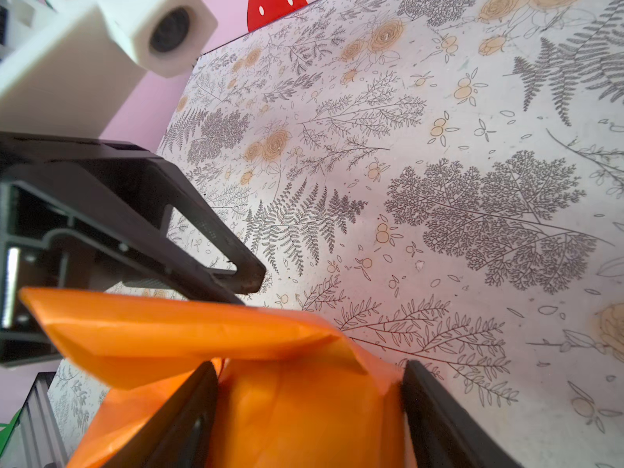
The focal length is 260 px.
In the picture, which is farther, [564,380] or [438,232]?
[438,232]

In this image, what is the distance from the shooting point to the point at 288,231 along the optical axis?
0.928 feet

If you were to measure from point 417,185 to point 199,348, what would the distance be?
19.8cm

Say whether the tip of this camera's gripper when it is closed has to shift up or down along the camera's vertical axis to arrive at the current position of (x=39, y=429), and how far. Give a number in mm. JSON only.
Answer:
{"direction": "down", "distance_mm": 263}

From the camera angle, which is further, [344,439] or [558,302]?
[558,302]

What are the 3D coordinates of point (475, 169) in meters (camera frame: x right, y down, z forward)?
(0.123, -0.045, 0.198)

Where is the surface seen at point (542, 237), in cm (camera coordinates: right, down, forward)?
(14.4, 0.2, 16.4)

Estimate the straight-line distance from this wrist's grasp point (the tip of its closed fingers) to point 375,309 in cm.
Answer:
12.1

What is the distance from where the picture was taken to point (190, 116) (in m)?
0.532

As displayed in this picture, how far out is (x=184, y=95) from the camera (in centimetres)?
58.7

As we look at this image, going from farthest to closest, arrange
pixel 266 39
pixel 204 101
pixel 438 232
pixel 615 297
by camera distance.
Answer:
pixel 204 101 > pixel 266 39 > pixel 438 232 > pixel 615 297

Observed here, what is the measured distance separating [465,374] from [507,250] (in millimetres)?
79

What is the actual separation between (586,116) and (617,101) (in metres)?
0.016

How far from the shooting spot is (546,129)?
7.12 inches

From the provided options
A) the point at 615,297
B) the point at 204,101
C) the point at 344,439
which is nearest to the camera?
the point at 344,439

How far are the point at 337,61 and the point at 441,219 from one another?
0.238 metres

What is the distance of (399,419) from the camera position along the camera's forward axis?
0.286 feet

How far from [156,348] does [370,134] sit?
0.247 metres

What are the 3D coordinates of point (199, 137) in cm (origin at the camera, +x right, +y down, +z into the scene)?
(-20.7, -16.6, 47.8)

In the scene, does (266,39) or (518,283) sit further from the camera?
(266,39)

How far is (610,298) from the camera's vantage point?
5.54 inches

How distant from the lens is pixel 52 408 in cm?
45.3

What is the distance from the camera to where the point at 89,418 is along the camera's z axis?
380 mm

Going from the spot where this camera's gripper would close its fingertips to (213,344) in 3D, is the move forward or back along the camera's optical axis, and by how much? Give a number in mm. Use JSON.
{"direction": "back", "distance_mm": 17}

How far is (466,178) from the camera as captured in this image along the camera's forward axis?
199 millimetres

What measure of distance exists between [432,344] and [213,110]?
1.596 ft

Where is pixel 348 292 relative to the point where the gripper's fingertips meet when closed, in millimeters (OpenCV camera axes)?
(31, -3, 127)
